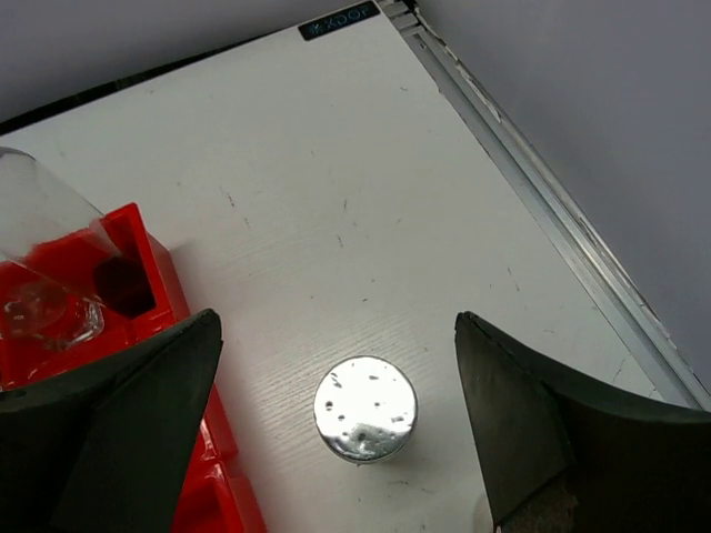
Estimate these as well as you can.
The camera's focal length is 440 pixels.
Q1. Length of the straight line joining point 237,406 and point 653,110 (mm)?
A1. ~427 mm.

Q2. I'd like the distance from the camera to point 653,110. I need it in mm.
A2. ~342 mm.

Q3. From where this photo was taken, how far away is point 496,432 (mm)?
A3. ~107 mm.

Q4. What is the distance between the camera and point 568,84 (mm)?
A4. ~413 mm.

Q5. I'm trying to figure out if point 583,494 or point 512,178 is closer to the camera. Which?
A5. Point 583,494.

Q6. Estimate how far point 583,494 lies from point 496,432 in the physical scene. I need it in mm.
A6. ~41 mm.

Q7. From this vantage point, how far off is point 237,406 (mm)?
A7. ~389 mm.

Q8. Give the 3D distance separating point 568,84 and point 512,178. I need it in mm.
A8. ~102 mm.

